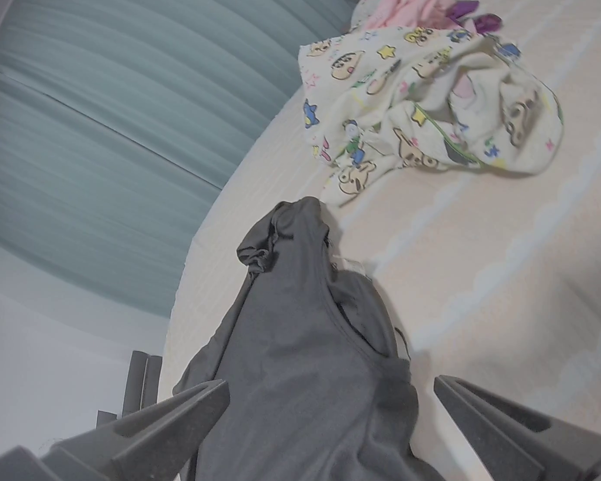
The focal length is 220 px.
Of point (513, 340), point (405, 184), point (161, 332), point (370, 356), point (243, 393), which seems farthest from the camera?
point (161, 332)

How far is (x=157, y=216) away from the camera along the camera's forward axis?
163.5cm

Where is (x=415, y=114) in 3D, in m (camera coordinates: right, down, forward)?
(0.093, -0.108, 0.164)

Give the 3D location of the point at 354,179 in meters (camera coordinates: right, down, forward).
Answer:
(0.059, -0.070, 0.247)

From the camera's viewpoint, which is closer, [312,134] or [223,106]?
[312,134]

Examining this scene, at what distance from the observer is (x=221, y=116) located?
135.5 cm

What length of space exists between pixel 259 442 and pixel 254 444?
13 mm

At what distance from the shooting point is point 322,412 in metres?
0.150

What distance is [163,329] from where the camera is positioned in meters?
2.158

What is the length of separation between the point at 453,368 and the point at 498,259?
7.5 centimetres

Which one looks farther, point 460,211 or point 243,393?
point 243,393

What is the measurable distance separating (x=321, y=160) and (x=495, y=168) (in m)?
0.226

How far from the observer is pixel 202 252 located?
917mm

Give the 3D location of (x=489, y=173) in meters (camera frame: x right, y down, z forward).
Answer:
(0.145, -0.058, 0.139)

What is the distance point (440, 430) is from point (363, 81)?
310mm

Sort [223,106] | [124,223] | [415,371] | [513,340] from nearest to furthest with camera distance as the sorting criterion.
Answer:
[513,340] → [415,371] → [223,106] → [124,223]

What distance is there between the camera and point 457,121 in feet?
0.464

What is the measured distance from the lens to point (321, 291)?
21.6 cm

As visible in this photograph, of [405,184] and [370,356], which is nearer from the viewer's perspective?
[370,356]

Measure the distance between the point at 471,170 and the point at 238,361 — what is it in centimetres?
35.9

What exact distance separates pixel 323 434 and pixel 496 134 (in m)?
0.257

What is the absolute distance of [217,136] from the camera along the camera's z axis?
142.2 cm

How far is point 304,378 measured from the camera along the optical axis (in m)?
0.184
